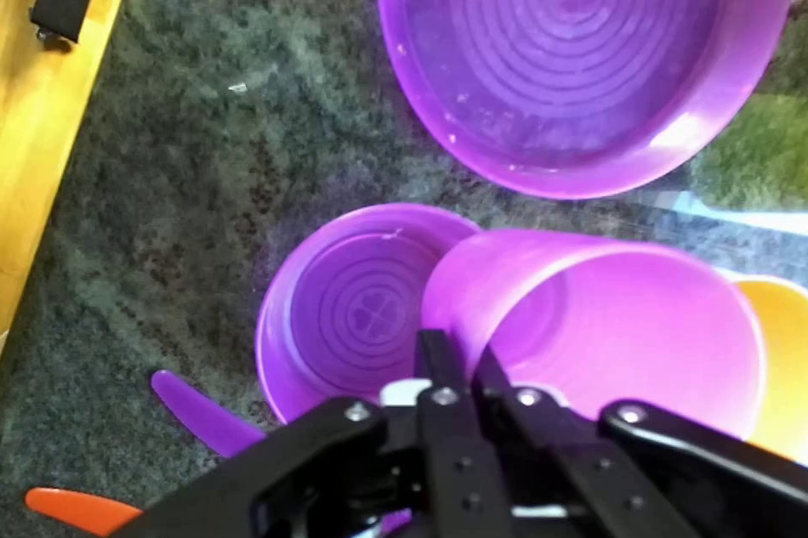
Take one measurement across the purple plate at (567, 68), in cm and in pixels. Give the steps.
True size ≈ 15.8 cm
Edges: (407, 99), (746, 99)
Apparent size = 746 - 407 = 339 px
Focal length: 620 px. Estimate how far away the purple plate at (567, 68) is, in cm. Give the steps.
Distance = focal length * true size / apparent size = 620 * 15.8 / 339 = 28.9 cm
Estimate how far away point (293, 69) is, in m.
0.275
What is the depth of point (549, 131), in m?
0.295
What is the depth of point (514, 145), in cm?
29.5
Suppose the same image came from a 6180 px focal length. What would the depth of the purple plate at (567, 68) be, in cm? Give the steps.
Distance = focal length * true size / apparent size = 6180 * 15.8 / 339 = 288.0 cm
